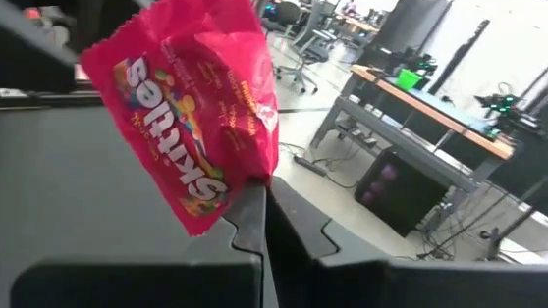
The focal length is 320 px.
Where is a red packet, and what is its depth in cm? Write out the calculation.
Position in the image: (180, 71)
Opposite edges: (133, 148), (269, 56)
Size in the image = √((269 - 133)² + (148 - 56)²) = 164 px
True size ≈ 6.4 cm
Depth = focal length · true size / size in the image = 320 · 6.4 / 164 = 12.5 cm
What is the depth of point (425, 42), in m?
2.956
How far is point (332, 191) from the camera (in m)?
2.462
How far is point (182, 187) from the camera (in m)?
0.126
